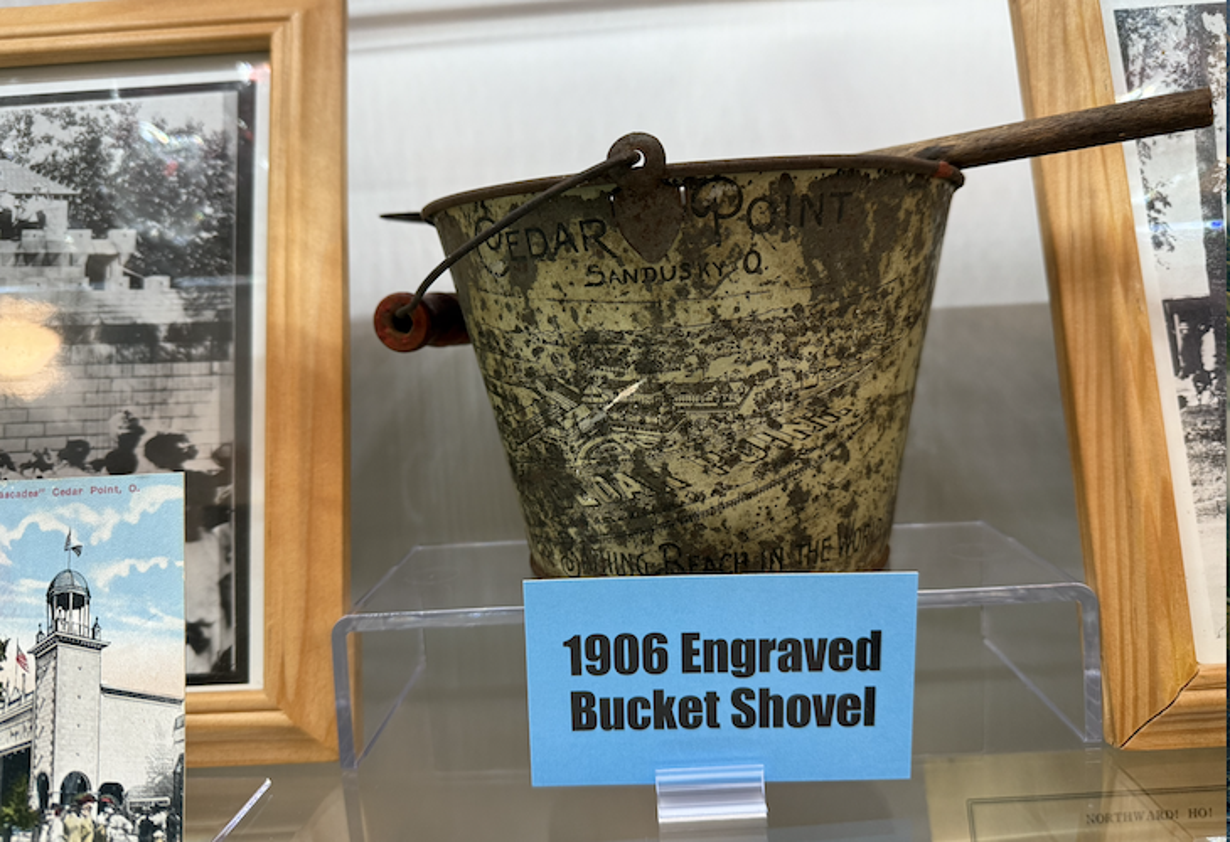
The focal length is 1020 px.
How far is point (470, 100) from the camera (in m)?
0.37
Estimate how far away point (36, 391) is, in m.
0.28
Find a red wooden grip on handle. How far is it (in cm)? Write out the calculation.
Pixel: (422, 322)
Edge pixels: (374, 322), (464, 322)
Apparent size = 464 - 374 = 90 px
Actual size ≈ 2.5 cm
Distance = focal length · actual size / apparent size = 1020 · 2.5 / 90 = 28.3 cm
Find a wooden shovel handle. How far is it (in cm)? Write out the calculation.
Pixel: (1067, 132)
Edge pixels: (875, 152), (1212, 105)
Apparent size = √((1212 - 875)² + (152 - 105)²) = 340 px
Actual size ≈ 8.4 cm
Distance = focal length · actual size / apparent size = 1020 · 8.4 / 340 = 25.2 cm
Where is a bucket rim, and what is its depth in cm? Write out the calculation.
Pixel: (720, 170)
Edge pixels: (422, 211), (952, 165)
Apparent size = √((952 - 422)² + (211 - 165)²) = 532 px
Actual size ≈ 12.4 cm
Distance = focal length · actual size / apparent size = 1020 · 12.4 / 532 = 23.8 cm
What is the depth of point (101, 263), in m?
0.29
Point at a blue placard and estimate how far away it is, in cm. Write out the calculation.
Pixel: (720, 677)
Edge pixels: (528, 681), (912, 671)
Apparent size = √((912 - 528)² + (681 - 671)²) = 384 px
Actual size ≈ 9.2 cm
Distance = focal length · actual size / apparent size = 1020 · 9.2 / 384 = 24.4 cm
